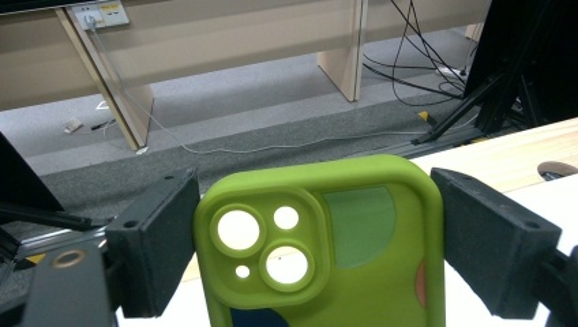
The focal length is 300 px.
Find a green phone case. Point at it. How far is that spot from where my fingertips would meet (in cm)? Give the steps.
Where the fingertips would meet: pixel (313, 183), depth ≈ 11.4 cm
Green phone case: pixel (319, 233), depth ≈ 8.8 cm
Ahead = object depth - fingertip depth = 8.8 - 11.4 = -2.6 cm
Right of the fingertips ≈ 0.0 cm
Down from the fingertips ≈ 1.3 cm
Total distance = sqrt(ahead^2 + right^2 + down^2) = sqrt((-2.6)^2 + 0.0^2 + 1.3^2) = 2.9 cm
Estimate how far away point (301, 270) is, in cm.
9.0
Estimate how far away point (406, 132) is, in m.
1.45
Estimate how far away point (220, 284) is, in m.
0.09
